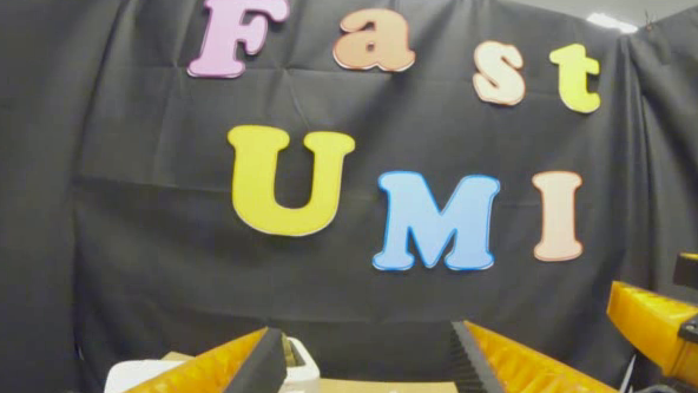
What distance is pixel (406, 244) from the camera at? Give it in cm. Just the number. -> 112.8
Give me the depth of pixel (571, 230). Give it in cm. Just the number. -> 106.7
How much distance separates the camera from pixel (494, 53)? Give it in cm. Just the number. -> 113.5
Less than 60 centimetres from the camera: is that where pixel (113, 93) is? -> nope
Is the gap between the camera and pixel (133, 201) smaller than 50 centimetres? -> nope
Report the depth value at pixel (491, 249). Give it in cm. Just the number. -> 111.1
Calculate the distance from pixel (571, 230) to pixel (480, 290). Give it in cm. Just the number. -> 37.2
